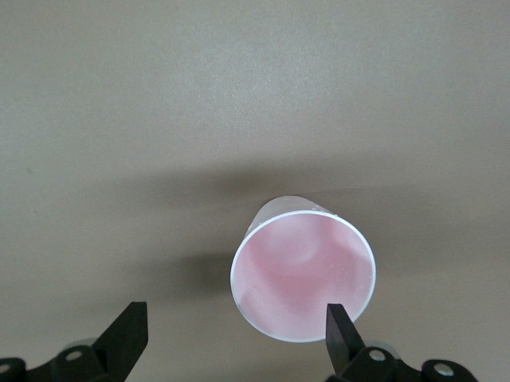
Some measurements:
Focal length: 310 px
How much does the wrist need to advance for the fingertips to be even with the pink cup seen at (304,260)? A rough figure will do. About 7 cm
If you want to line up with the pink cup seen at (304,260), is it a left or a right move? Right
